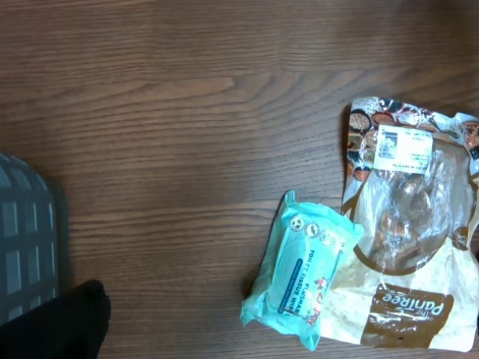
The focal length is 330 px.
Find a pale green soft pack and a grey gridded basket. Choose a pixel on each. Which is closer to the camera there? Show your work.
Pale green soft pack: at (315, 237), depth ≈ 29.2 cm
Grey gridded basket: at (8, 275), depth ≈ 20.9 cm
Comparison: 20.9 < 29.2
Closer: grey gridded basket
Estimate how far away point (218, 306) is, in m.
0.312
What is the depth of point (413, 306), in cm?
29.1
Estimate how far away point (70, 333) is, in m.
0.074
